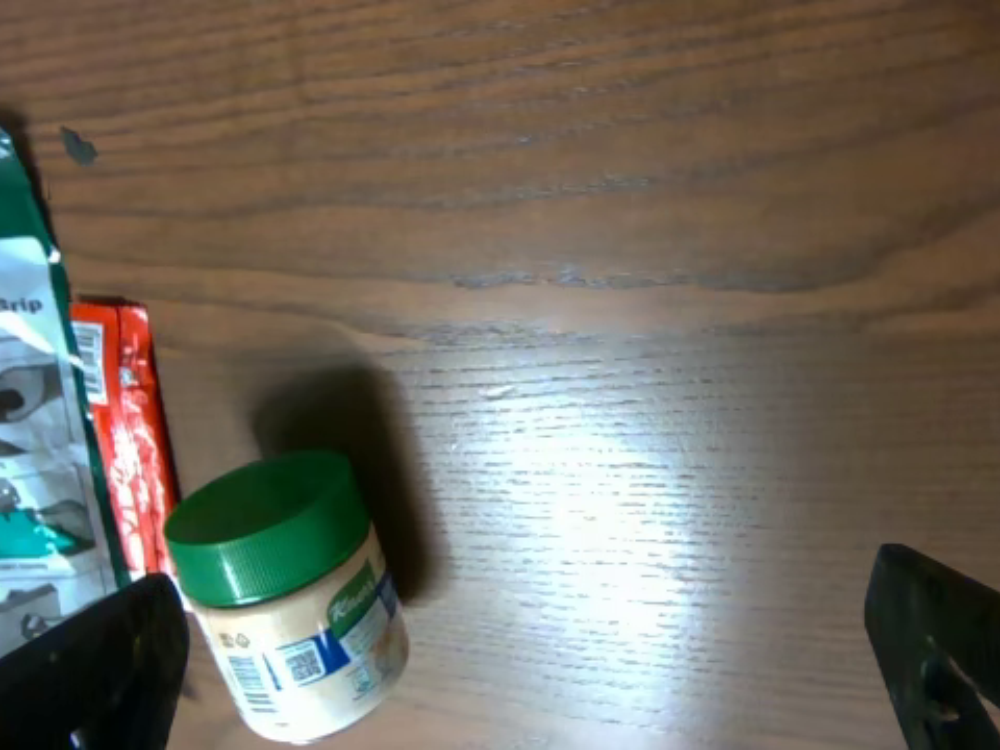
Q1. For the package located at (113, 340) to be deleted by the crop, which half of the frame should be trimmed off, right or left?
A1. left

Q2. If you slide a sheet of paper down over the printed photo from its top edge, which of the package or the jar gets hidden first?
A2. the package

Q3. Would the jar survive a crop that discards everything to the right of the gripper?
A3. yes

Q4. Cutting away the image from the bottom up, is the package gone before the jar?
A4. no

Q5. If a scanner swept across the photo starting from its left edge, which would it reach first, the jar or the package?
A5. the package

